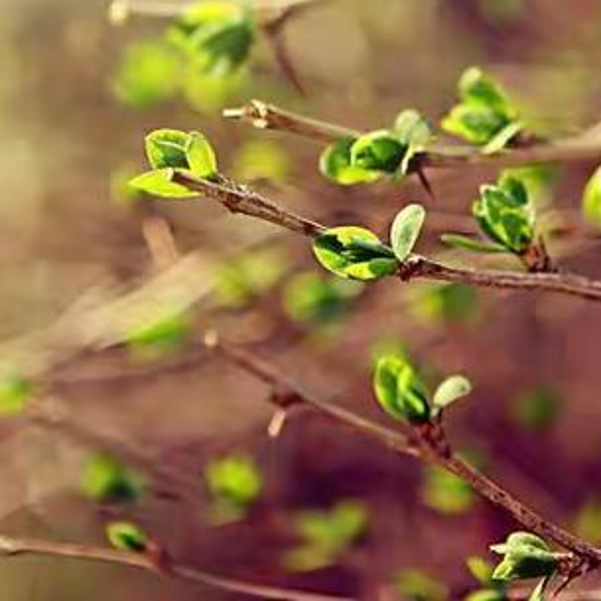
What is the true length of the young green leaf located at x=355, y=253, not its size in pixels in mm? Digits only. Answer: 12
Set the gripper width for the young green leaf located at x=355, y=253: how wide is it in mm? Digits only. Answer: 7
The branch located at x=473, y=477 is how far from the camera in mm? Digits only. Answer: 340
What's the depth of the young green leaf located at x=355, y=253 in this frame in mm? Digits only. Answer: 341
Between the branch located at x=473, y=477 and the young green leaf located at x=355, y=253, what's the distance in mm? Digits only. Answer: 35
